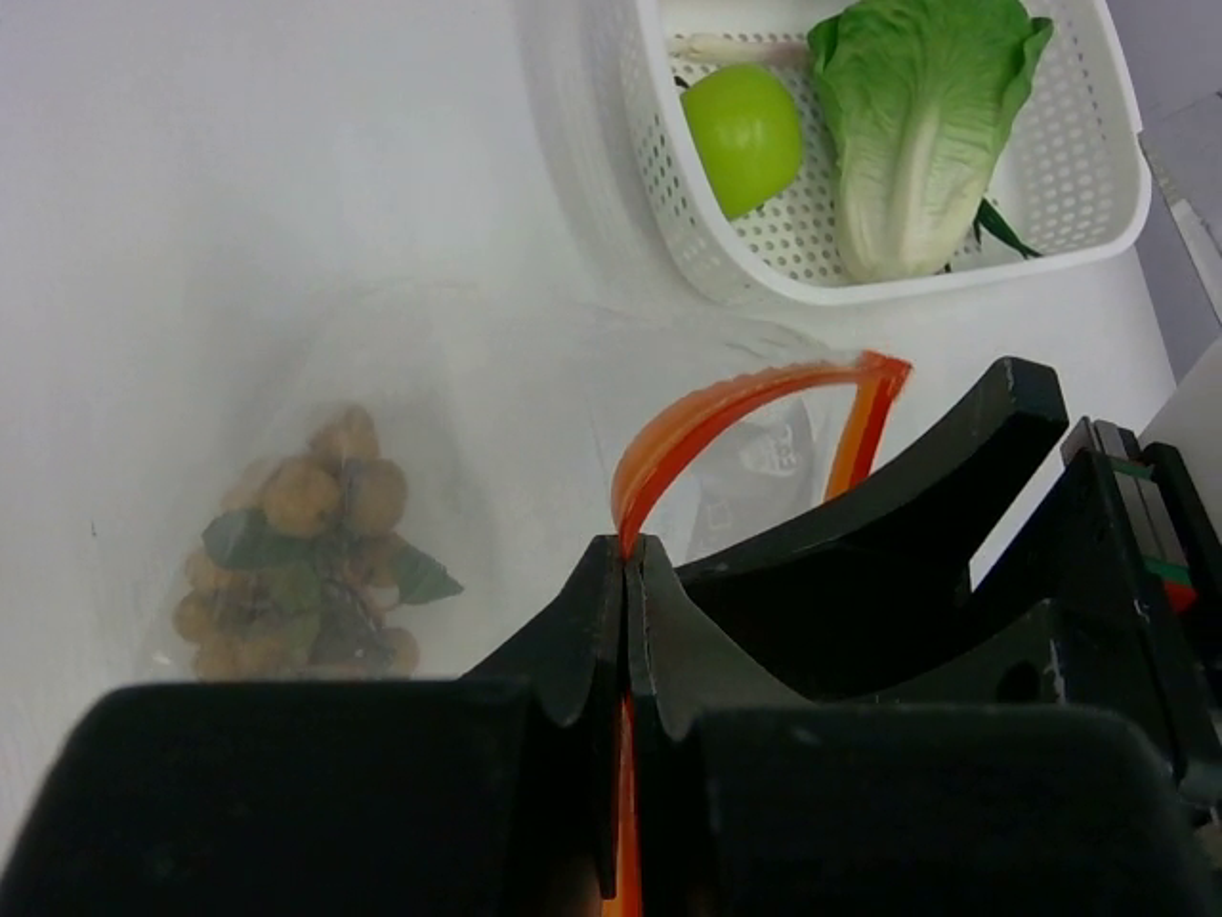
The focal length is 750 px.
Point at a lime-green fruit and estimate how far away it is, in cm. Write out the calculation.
Position in the image: (739, 109)
Edge pixels: (723, 70), (772, 194)
Apparent size = √((772 - 723)² + (194 - 70)²) = 133 px
Real size ≈ 6.9 cm
Depth = focal length · real size / apparent size = 750 · 6.9 / 133 = 38.9 cm
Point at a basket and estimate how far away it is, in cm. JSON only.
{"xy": [1072, 180], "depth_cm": 51.8}
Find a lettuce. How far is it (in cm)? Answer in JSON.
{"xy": [923, 81], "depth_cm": 40.9}
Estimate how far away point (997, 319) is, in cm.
53.5
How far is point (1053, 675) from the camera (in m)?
0.093
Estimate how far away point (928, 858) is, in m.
0.029
